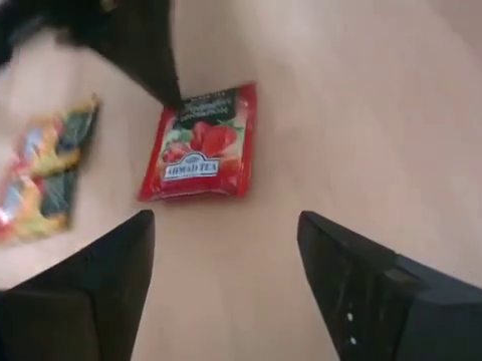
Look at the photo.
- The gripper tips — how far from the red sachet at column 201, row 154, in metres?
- 0.079 metres
